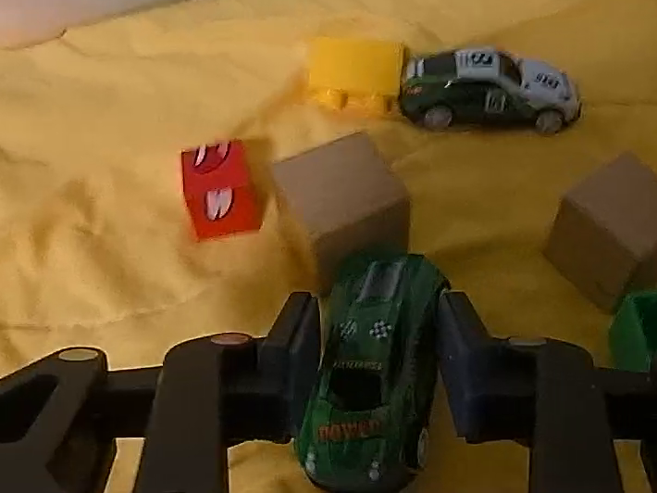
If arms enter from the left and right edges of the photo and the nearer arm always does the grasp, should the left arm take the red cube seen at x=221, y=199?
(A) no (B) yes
(B)

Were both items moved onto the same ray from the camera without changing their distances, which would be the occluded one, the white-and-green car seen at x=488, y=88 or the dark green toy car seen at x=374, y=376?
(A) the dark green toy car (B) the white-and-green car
(B)

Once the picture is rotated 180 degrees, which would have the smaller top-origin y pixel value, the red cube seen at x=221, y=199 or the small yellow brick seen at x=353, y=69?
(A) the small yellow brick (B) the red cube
(B)

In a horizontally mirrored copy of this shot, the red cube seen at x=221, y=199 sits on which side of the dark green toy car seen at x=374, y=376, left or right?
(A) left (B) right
(B)

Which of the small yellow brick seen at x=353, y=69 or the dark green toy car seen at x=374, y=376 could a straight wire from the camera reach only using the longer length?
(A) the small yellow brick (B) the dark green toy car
(A)

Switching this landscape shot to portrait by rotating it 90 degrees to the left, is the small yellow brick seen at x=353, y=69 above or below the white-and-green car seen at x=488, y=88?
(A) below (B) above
(A)

